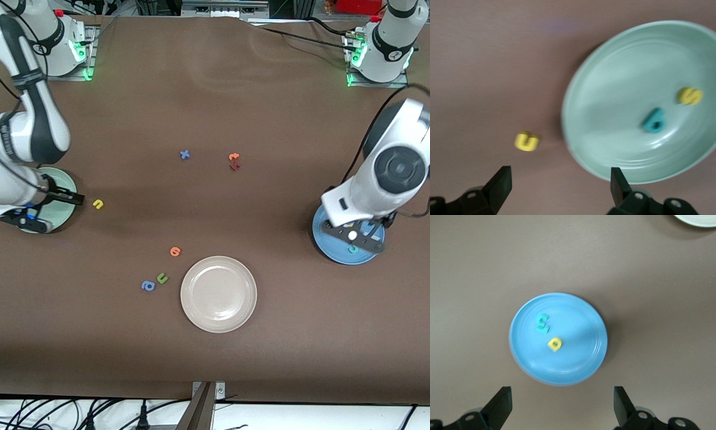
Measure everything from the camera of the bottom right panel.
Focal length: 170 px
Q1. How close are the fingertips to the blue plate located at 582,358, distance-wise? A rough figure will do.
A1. 8 in

